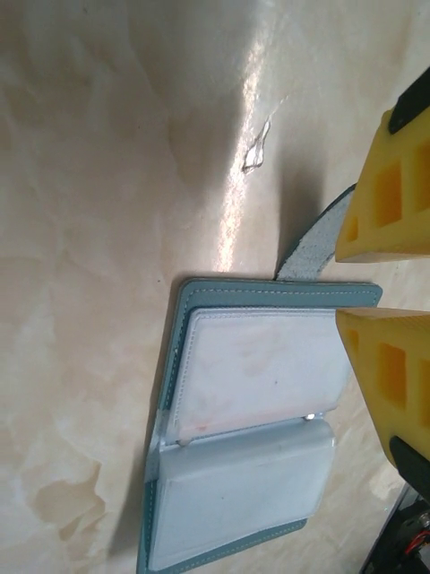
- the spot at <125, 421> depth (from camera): 0.142 m
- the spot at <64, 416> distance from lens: 0.129 m
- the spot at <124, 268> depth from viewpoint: 0.114 m
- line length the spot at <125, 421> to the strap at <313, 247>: 0.103 m
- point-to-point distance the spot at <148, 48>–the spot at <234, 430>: 0.150 m
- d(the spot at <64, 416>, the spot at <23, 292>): 0.053 m
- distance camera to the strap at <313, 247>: 0.140 m
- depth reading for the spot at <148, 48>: 0.090 m
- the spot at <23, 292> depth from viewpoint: 0.103 m
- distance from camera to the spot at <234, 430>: 0.163 m
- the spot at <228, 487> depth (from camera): 0.163 m
